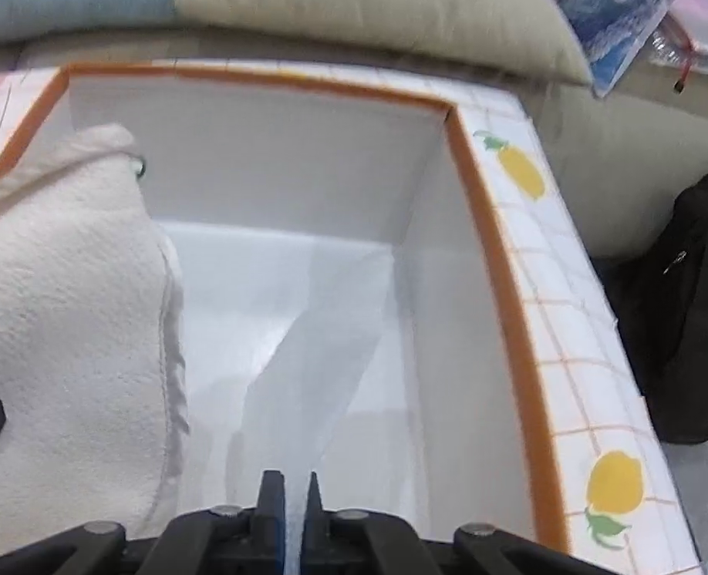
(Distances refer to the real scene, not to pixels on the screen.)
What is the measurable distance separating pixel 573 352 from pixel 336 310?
15.9 cm

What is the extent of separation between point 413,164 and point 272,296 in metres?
0.112

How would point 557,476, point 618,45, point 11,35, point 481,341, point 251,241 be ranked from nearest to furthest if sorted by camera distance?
point 557,476
point 481,341
point 251,241
point 11,35
point 618,45

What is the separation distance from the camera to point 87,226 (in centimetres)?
14.9

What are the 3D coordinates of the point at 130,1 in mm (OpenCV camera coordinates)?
(-213, -293, 499)

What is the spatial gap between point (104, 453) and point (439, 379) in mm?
168

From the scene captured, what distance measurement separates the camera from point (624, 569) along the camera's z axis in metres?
0.262

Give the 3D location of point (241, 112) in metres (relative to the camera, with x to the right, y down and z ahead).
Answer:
(-0.058, -0.095, 0.295)

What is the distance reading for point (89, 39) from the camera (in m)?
0.523

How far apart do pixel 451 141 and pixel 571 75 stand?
392mm

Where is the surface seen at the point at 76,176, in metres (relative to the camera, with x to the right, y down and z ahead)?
(-0.076, -0.033, 0.146)

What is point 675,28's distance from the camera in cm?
66.1

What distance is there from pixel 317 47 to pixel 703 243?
52.7 cm

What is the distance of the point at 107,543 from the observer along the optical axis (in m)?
0.076

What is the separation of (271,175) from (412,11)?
1.012 ft

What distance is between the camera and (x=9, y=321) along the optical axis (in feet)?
0.440

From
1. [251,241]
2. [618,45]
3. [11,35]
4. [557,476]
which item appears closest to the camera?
[557,476]

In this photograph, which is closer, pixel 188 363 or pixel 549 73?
pixel 188 363

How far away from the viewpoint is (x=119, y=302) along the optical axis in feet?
0.534

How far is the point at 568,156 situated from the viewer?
698 millimetres

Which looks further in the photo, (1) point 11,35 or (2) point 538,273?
(1) point 11,35

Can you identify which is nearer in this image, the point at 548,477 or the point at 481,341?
the point at 548,477

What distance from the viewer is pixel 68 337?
6.04 inches
